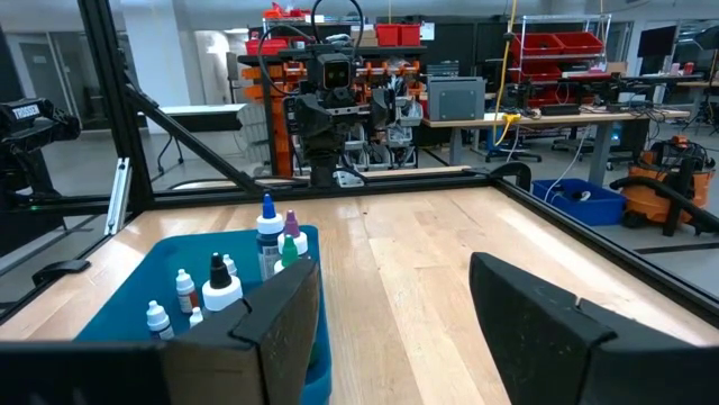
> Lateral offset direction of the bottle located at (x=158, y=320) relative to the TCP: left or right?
left
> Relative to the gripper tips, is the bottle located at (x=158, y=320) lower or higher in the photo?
lower
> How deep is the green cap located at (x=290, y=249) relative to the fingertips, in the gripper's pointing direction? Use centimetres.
16.5
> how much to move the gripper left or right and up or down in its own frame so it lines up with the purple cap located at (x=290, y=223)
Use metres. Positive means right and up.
-0.075, -0.079
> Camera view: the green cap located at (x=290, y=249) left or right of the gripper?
left
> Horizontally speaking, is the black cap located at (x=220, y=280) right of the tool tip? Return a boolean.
false
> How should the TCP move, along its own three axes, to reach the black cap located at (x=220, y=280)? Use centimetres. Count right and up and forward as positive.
-11.2, -8.8, 13.0
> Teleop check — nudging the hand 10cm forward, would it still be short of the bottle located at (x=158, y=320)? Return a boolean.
true
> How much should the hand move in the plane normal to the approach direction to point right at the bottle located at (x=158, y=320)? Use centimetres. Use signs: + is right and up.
-19.5, -15.9
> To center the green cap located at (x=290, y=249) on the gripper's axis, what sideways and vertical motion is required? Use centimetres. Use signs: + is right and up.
-6.7, -8.1
